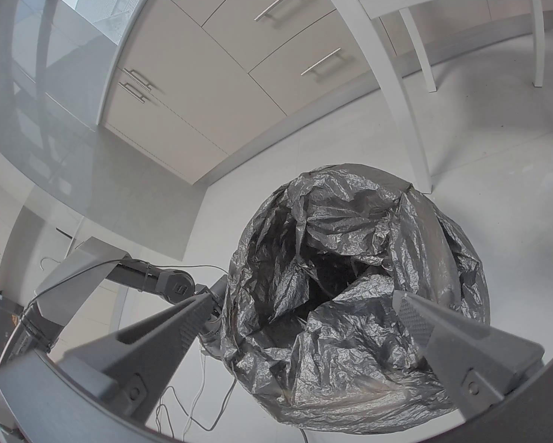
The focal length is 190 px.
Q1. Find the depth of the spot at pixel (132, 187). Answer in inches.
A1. approximately 35.6in

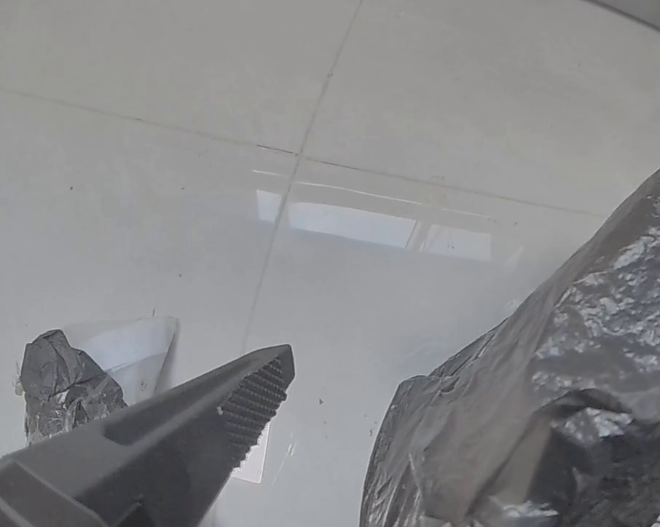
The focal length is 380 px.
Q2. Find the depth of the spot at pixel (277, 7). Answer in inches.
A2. approximately 16.6in

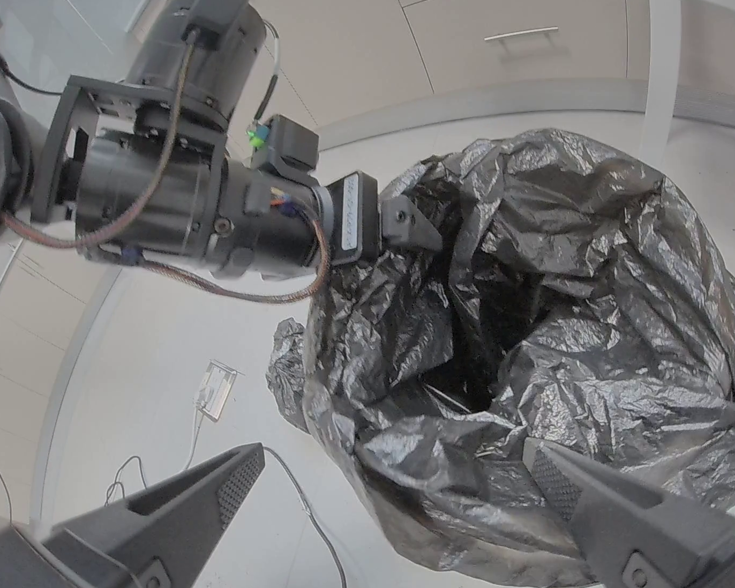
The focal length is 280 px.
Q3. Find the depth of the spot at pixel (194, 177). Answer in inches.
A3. approximately 4.1in

